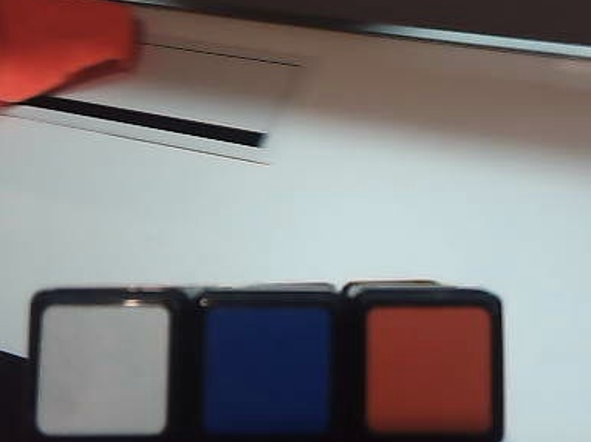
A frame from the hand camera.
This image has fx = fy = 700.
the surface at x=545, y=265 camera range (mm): 438
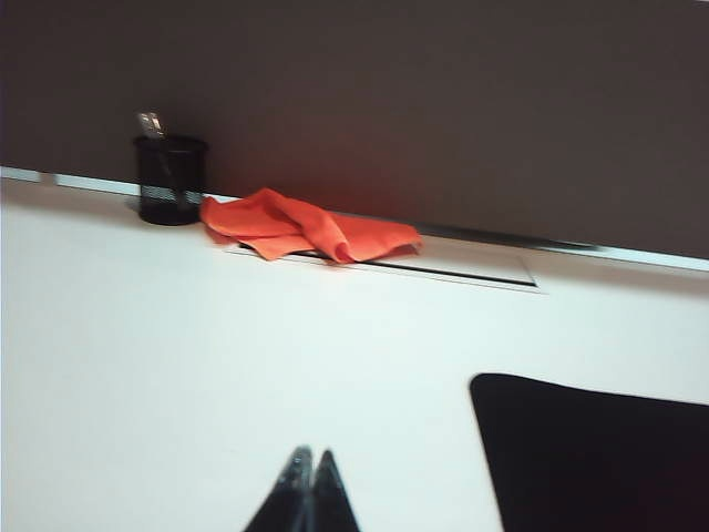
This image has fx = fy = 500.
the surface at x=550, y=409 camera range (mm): 400
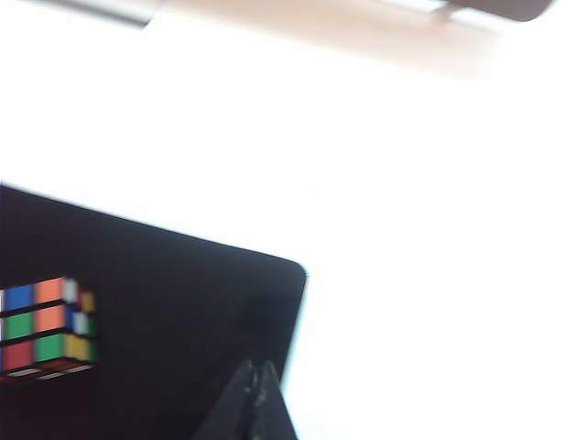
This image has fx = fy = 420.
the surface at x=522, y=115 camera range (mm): 456
